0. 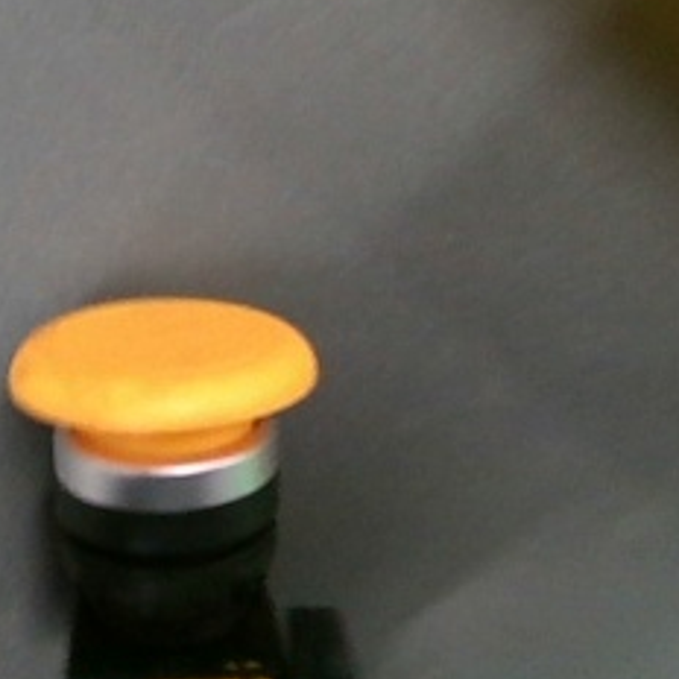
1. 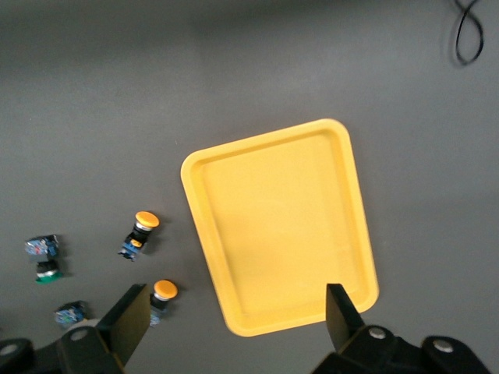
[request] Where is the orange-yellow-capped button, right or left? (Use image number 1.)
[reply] Left.
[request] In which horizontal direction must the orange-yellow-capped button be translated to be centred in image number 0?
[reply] Right.
